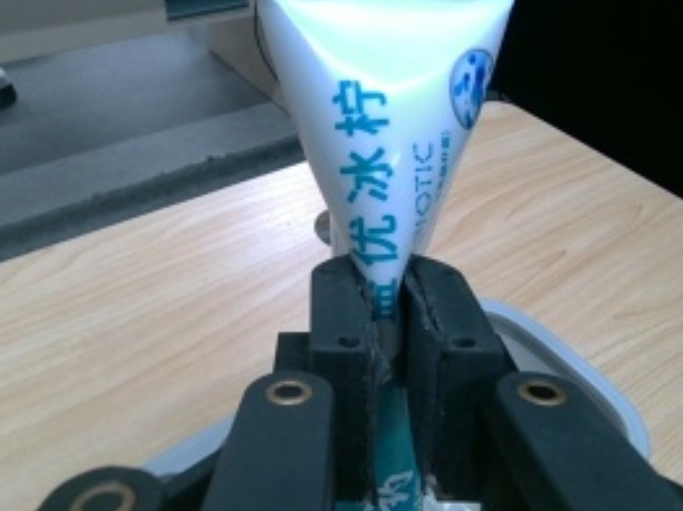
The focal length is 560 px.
(1) distance camera the spot at pixel (89, 37)
In millimeters, please.
Solution: 1167 millimeters
(2) How far back from the lens is the spot at pixel (302, 182), in millimeters?
Solution: 427 millimeters
(3) How do the spot at pixel (437, 136) and the spot at pixel (292, 133) compare, which is closer to the camera?
Solution: the spot at pixel (437, 136)
(4) Between the spot at pixel (362, 475) and the spot at pixel (235, 250), how much farther out is the latter, in millimeters?
Solution: 286 millimeters
(5) Given 200 millimeters, is the spot at pixel (583, 162) nearer the camera than that?
Solution: nope
(6) Measure the spot at pixel (89, 37) to the spot at pixel (362, 475), straight line. In millimeters, please.
Solution: 1305 millimeters
